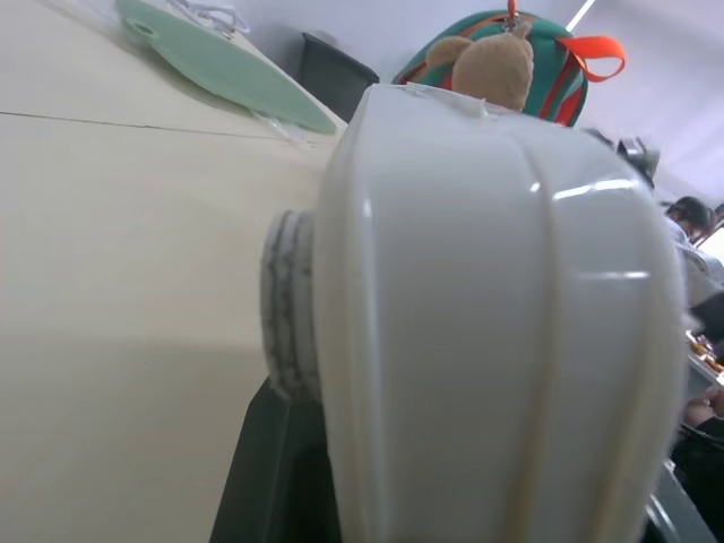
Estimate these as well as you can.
the spot at (x=442, y=348) distance to camera: 6 centimeters.
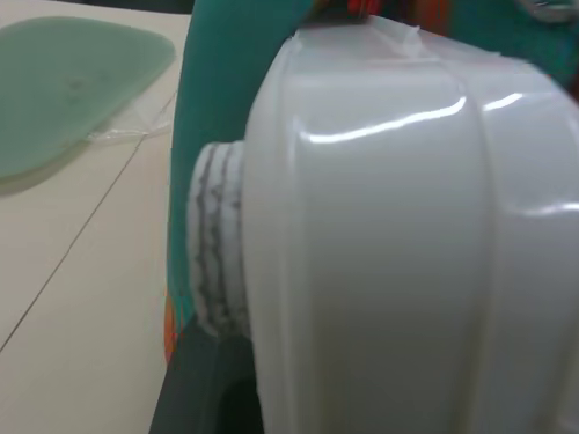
the spot at (x=95, y=109) distance to camera: 46 centimeters.
